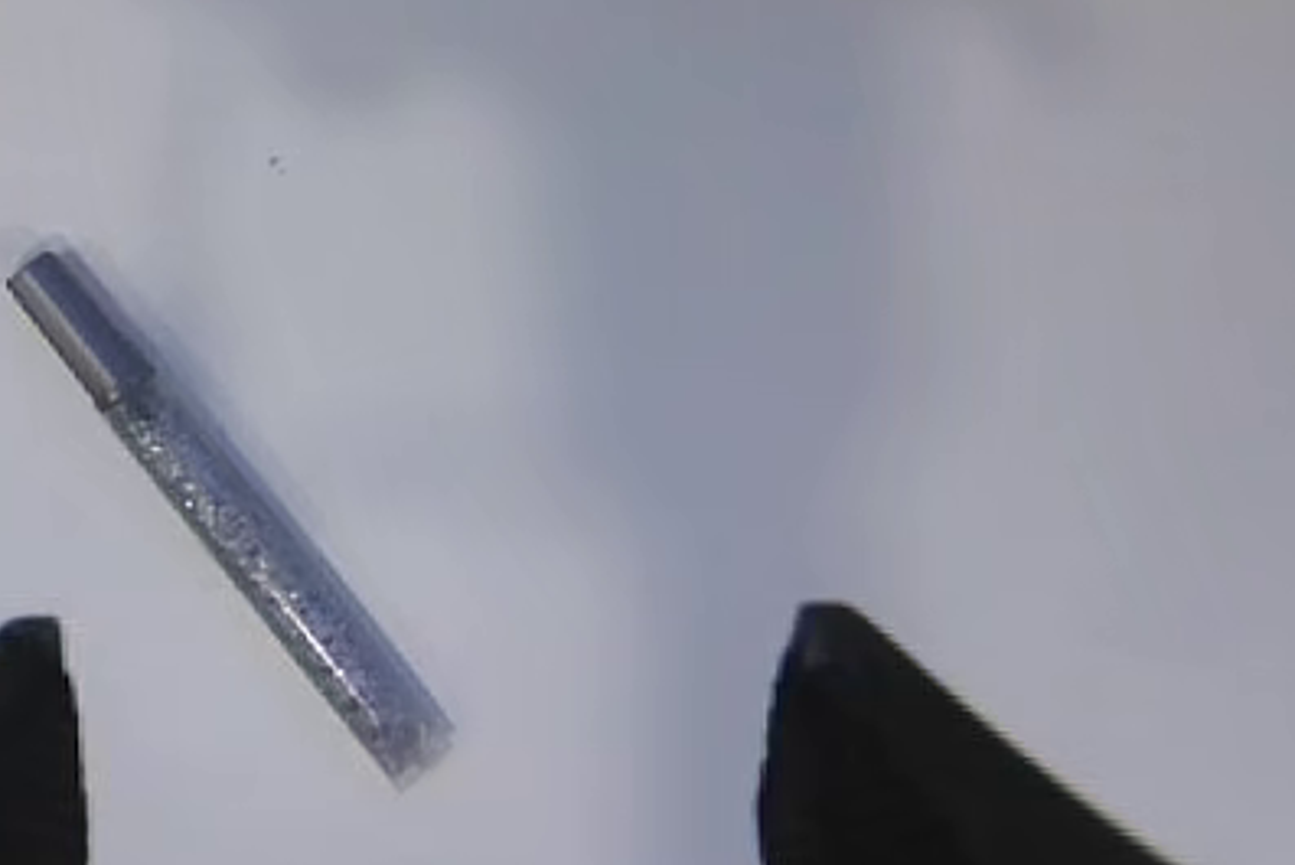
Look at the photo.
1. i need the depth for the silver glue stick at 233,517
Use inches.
Estimated at 12.5 inches.
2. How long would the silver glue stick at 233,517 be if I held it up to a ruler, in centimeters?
It comes to about 13.1 centimeters.
